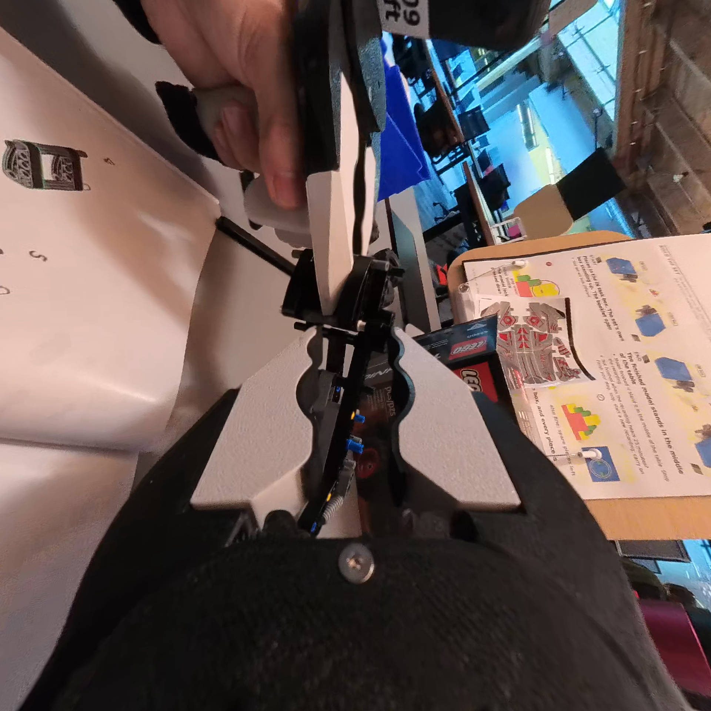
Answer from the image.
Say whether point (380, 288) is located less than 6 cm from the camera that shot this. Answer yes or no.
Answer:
No.
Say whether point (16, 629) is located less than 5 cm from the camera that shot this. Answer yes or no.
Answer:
No.
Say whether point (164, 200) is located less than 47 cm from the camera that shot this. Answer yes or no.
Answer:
Yes.
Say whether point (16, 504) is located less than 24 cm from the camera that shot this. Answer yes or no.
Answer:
Yes.
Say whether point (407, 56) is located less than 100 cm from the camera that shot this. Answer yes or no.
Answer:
No.
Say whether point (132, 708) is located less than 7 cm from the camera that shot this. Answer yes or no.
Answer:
Yes.
